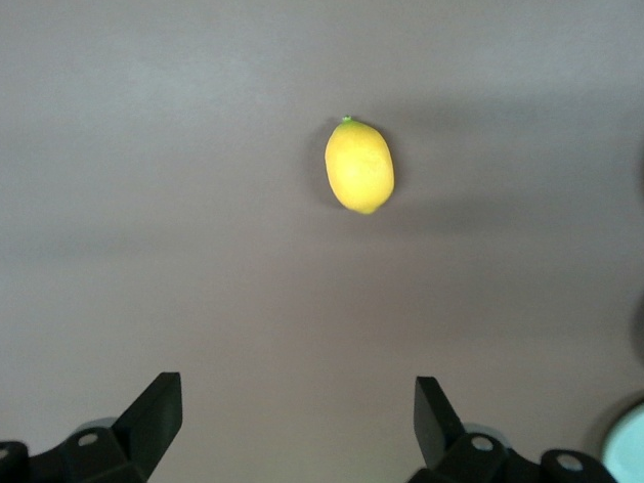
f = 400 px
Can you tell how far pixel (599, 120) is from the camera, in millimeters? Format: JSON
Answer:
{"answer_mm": 399}
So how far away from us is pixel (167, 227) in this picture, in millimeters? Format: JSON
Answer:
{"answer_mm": 441}
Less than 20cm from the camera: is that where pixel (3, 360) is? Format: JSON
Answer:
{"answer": false}
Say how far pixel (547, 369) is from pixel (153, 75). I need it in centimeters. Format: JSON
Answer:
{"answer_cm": 56.9}
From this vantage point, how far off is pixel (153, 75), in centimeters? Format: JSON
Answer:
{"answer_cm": 38.9}
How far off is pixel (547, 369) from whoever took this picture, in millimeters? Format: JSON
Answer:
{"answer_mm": 498}
